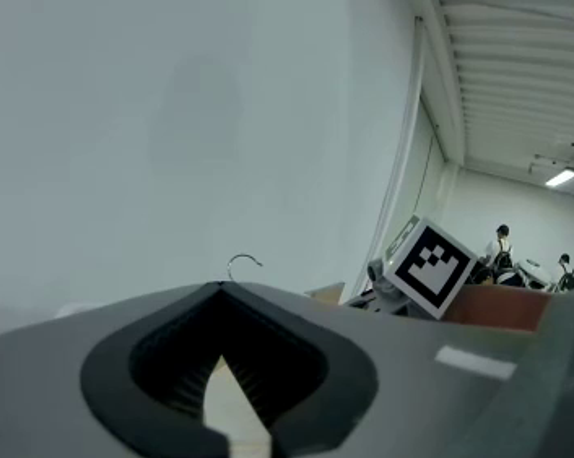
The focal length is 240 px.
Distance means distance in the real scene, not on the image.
Could you work out the distance between the spot at (160, 259) and the spot at (54, 78)? Tell me briefly.
=> About 39.5 centimeters.
The spot at (148, 168) — depth? Tell me briefly.
=> Around 38.4 centimeters.
Range to the spot at (114, 233)? Answer in a sentence.
=> The camera is 38.0 centimeters from the spot at (114, 233).
In this picture, how far from the camera is the spot at (160, 259)? Tell me briefly.
=> About 47.6 centimeters from the camera.
which one is more distant the spot at (54, 62) or the spot at (56, 254)
Answer in a sentence.
=> The farther one is the spot at (56, 254).
Distance from camera to the spot at (13, 169): does it exceed 50 centimeters?
=> No
Roughly how far is the spot at (148, 168) from the spot at (114, 233) in the actual scene? Answer in a sentence.
=> That's roughly 13.9 centimeters.
